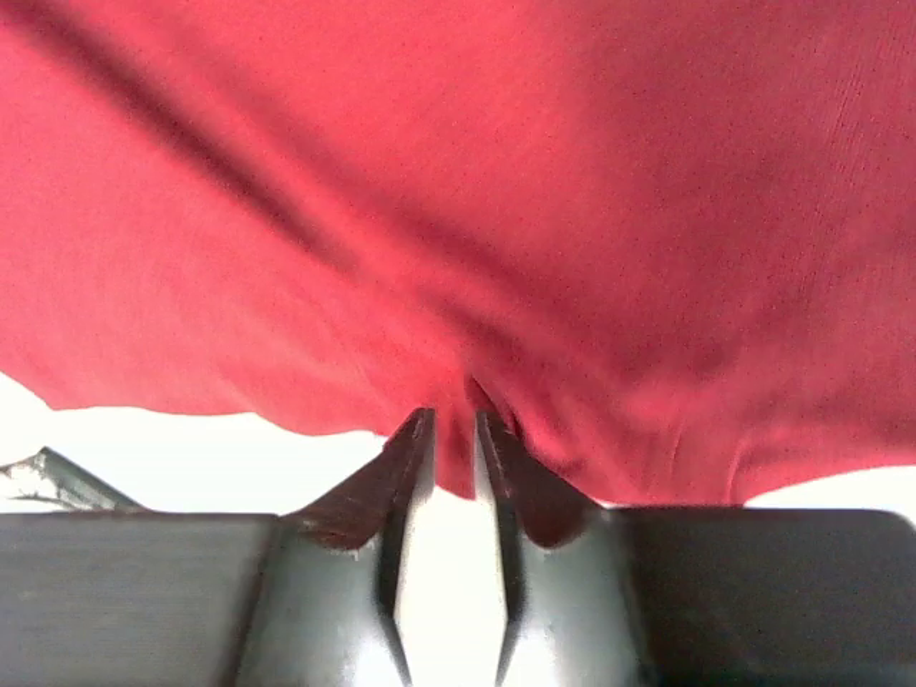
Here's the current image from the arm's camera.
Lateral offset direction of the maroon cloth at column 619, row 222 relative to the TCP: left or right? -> right
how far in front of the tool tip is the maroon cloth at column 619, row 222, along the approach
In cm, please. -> 0.8
